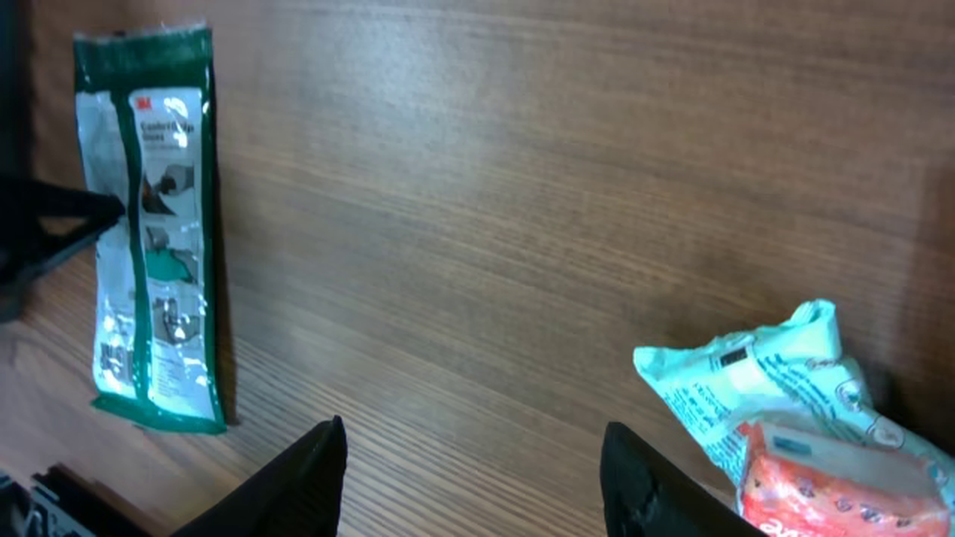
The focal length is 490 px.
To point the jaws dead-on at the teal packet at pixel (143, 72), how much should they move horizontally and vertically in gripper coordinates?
left 23.1 centimetres; up 5.6 centimetres
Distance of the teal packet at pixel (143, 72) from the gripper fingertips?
roughly 37.2 centimetres
